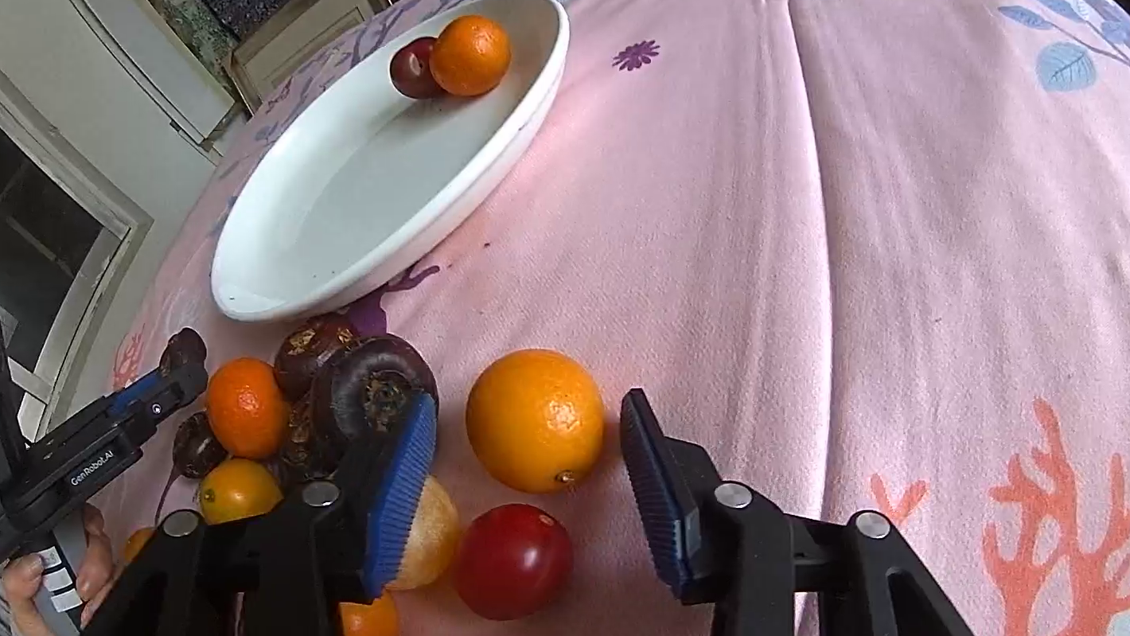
<question>Is there more horizontal room between the dark chestnut at (x=302, y=354) and the right edge of the photo than between it and the left edge?
(A) no (B) yes</question>
<answer>(B) yes</answer>
<question>Assuming the lens faces south, is the dark chestnut at (x=302, y=354) east or west of the red tomato at (x=515, y=559)?
(A) west (B) east</question>
<answer>(B) east</answer>
<question>A horizontal line sweeps up the photo from the bottom edge. Which of the red tomato at (x=515, y=559) or the yellow fruit at (x=532, y=415) does it touch first?
(A) the red tomato (B) the yellow fruit</question>
<answer>(A) the red tomato</answer>
